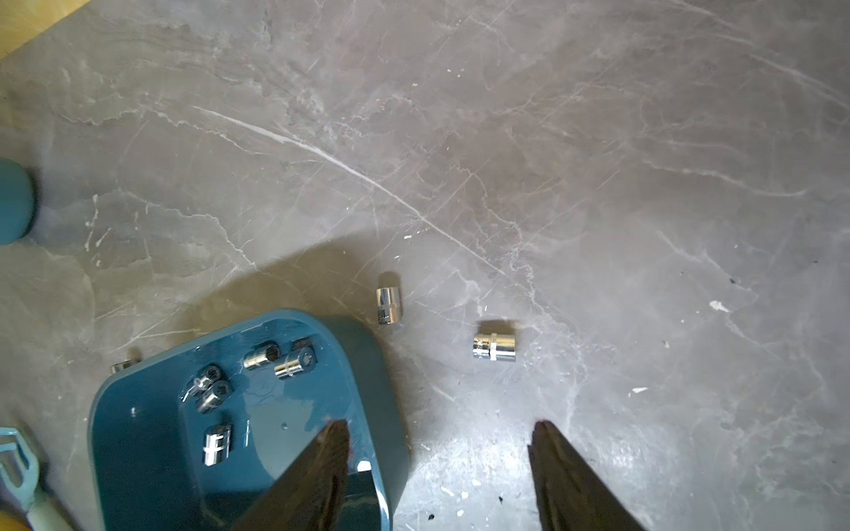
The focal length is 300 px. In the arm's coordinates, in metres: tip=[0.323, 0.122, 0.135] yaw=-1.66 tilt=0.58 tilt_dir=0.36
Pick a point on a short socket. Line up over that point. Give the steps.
Short socket: pixel (494, 347)
Where the gripper would land: (477, 353)
Offset right in the picture ≈ 0.011 m
Offset up in the picture ≈ 0.005 m
Picture right, in the arm's axes = (cos(yaw), sin(yaw)) = (cos(-1.66), sin(-1.66)) = (-0.089, -0.996)
Picture up, in the arm's axes = (-sin(yaw), cos(yaw)) = (0.996, -0.089)
Move = offset right × picture right + offset up × picture up = 0.011 × (-0.089, -0.996) + 0.005 × (0.996, -0.089) = (0.004, -0.011) m
Target = tip + move = (0.323, 0.122) + (0.004, -0.011) = (0.327, 0.111) m
Distance to move = √(0.004² + (-0.011)²) = 0.012 m
Lined up already (within 0.02 m)? 0.012 < 0.02, so yes
